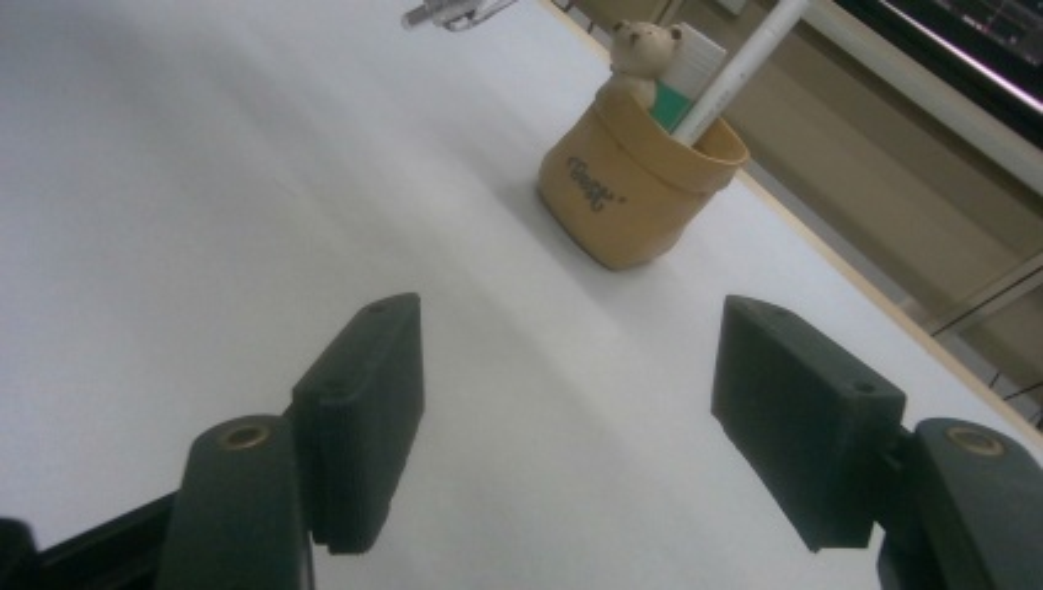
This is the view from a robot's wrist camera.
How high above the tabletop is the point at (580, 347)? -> approximately 0.0cm
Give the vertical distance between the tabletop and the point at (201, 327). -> approximately 0.0cm
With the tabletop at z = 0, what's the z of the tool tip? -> approximately 8.2cm
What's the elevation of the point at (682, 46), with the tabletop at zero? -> approximately 10.1cm
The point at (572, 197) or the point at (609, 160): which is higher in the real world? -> the point at (609, 160)
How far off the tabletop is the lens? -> approximately 15.5cm
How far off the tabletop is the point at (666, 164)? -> approximately 6.6cm
